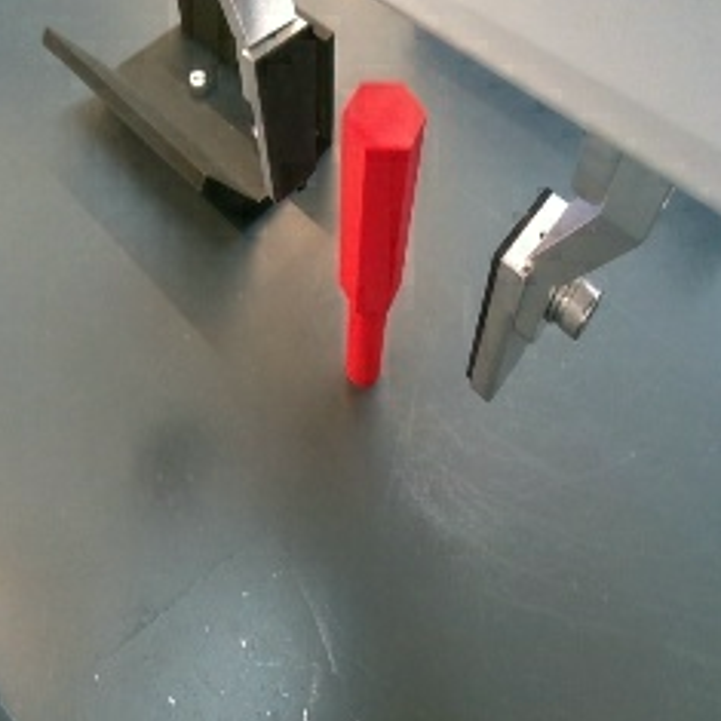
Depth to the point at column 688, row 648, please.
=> 0.172 meters
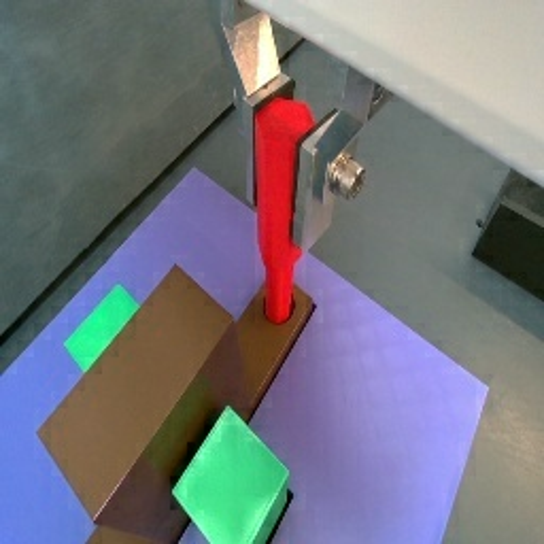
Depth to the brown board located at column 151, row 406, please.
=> 0.103 meters
